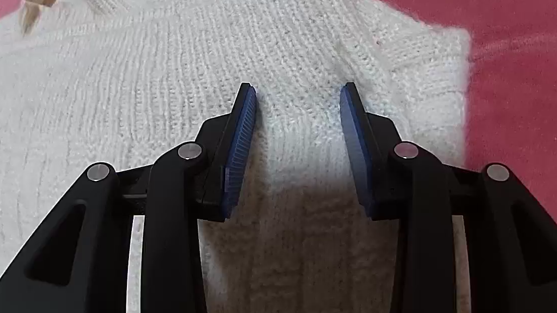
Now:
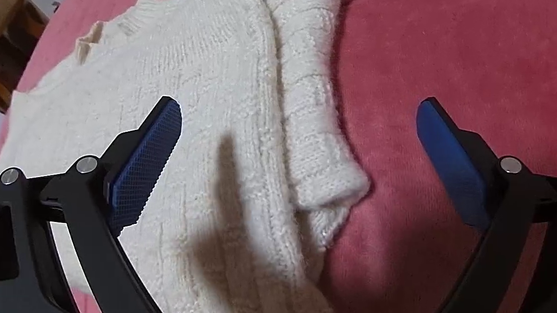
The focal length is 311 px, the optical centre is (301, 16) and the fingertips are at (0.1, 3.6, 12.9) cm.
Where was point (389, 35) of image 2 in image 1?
[520, 136]
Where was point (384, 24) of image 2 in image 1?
[512, 116]
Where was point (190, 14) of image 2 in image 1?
[216, 20]
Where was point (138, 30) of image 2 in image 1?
[112, 12]
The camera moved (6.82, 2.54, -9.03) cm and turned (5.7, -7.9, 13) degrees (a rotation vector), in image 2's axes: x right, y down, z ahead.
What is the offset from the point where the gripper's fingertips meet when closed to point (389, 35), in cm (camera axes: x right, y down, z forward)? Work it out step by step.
In image 1: (520, 136)
Lens distortion: too large to triangulate
Depth ≈ 17.2 cm
Right of the camera = (x − centre x) × depth ÷ focal length = (389 − 301) × 17.2 ÷ 311 = 4.9 cm
Down from the camera = (y − centre y) × depth ÷ focal length = (35 − 16) × 17.2 ÷ 311 = 1.1 cm
Offset = (right, down, depth) − fingertips = (4.9, 1.1, 17.2) − (0.1, 3.6, 12.9) = (4.8, -2.5, 4.3) cm
Would the fingertips close on that exact spot? no
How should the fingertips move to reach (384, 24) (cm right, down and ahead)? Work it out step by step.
In image 1: (512, 116)
Lens distortion: too large to triangulate
Depth ≈ 17.9 cm
Right of the camera = (x − centre x) × depth ÷ focal length = (384 − 301) × 17.9 ÷ 311 = 4.8 cm
Down from the camera = (y − centre y) × depth ÷ focal length = (24 − 16) × 17.9 ÷ 311 = 0.5 cm
Offset = (right, down, depth) − fingertips = (4.8, 0.5, 17.9) − (0.1, 3.6, 12.9) = (4.7, -3.1, 5.0) cm
Would the fingertips close on that exact spot? no
